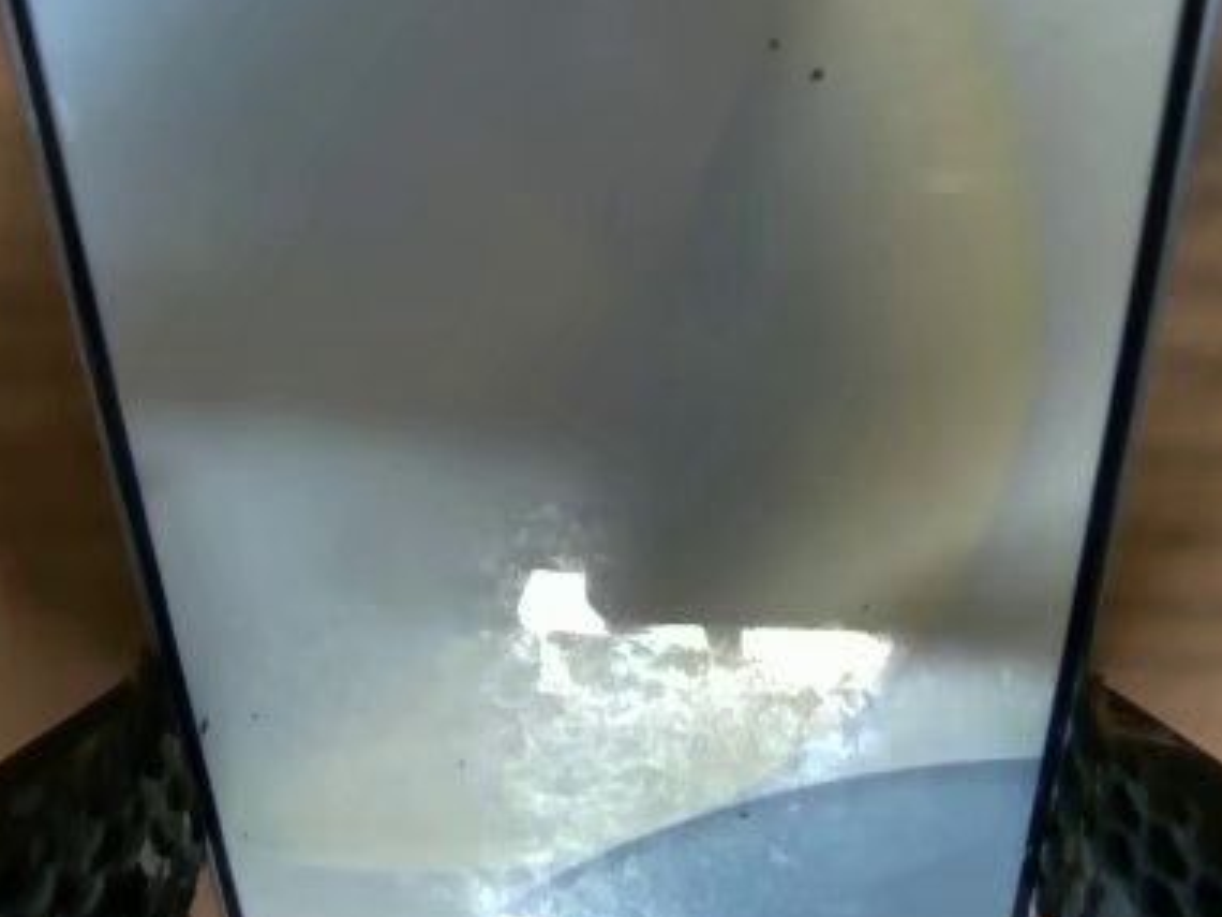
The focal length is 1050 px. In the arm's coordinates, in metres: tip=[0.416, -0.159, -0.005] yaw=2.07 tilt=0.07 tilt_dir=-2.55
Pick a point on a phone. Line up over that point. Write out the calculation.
Phone: at (615, 107)
Going straight down, the gripper lands at: (625, 732)
Offset right in the picture ≈ -0.001 m
Offset up in the picture ≈ 0.056 m
Picture right, in the arm's axes = (cos(yaw), sin(yaw)) = (cos(2.07), sin(2.07)) = (-0.479, 0.878)
Picture up, in the arm's axes = (-sin(yaw), cos(yaw)) = (-0.878, -0.479)
Move = offset right * picture right + offset up * picture up = -0.001 * (-0.479, 0.878) + 0.056 * (-0.878, -0.479) = (-0.049, -0.028) m
Target = tip + move = (0.416, -0.159) + (-0.049, -0.028) = (0.367, -0.187) m
Distance to move = sqrt((-0.049)^2 + (-0.028)^2) = 0.056 m
Lined up before moving (within 0.02 m)? 0.056 >= 0.02, so no
